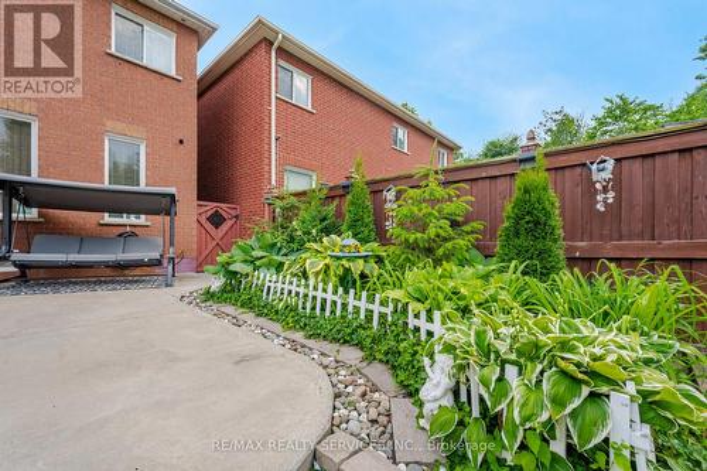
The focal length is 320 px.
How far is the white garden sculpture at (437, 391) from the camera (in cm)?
158.2
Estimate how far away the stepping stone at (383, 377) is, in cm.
219.1
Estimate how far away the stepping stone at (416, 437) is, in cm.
157.2
